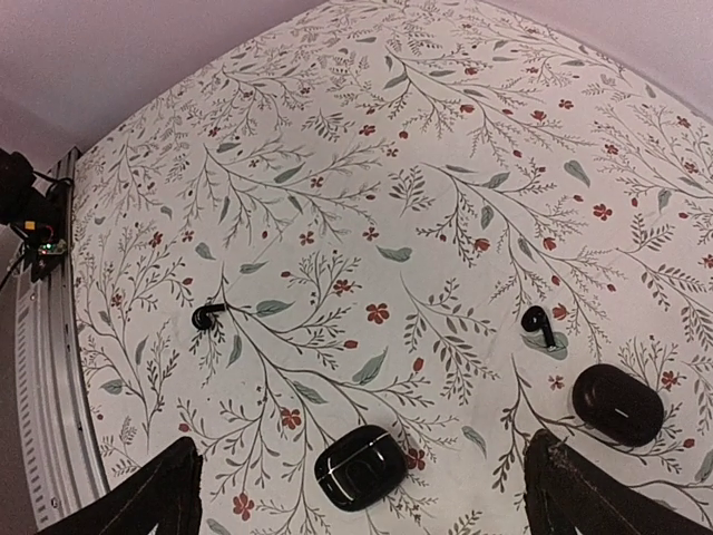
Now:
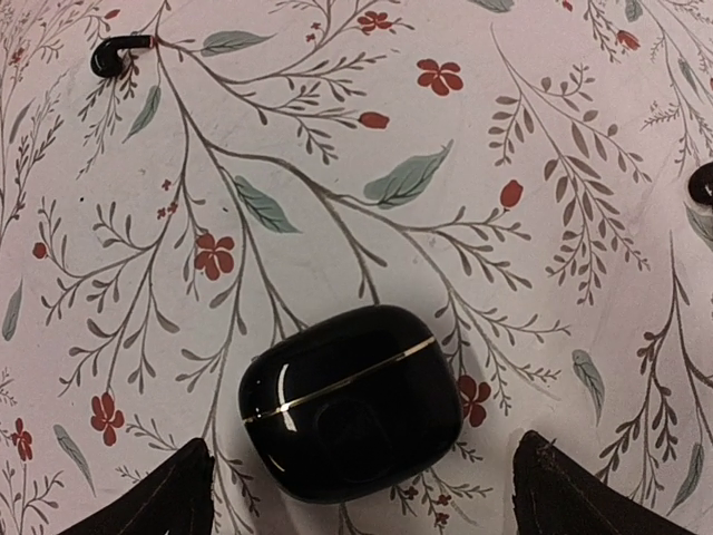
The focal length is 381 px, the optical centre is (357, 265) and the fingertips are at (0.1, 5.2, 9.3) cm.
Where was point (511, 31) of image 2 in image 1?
[411, 272]
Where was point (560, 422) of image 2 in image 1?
[464, 461]
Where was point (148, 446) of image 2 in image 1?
[269, 514]
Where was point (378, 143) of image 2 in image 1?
[354, 355]
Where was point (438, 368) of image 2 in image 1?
[390, 443]
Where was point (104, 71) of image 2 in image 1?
[201, 326]
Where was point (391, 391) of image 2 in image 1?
[372, 455]
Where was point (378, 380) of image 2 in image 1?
[366, 452]
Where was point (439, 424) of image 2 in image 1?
[394, 464]
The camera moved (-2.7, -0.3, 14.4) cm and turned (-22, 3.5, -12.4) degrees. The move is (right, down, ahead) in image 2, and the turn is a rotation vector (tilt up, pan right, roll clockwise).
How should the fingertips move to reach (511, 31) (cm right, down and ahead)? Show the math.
Same point in image 1: (411, 272)
Lens distortion: too large to triangulate
Estimated depth ~ 11.8 cm
Right of the camera ~ 5.9 cm
Down from the camera ~ -8.9 cm
Offset = (right, down, depth) - fingertips = (5.9, -8.9, 11.8) - (0.1, 5.2, 9.3) = (5.8, -14.1, 2.5) cm
If I closed now, would that point be between the fingertips? no
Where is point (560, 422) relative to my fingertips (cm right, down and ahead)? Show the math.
Same point in image 1: (464, 461)
Lens distortion: too large to triangulate
Estimated depth ~ 9.5 cm
Right of the camera ~ 6.0 cm
Down from the camera ~ 4.6 cm
Offset = (right, down, depth) - fingertips = (6.0, 4.6, 9.5) - (0.1, 5.2, 9.3) = (5.9, -0.6, 0.2) cm
If I closed now, would that point be between the fingertips? no
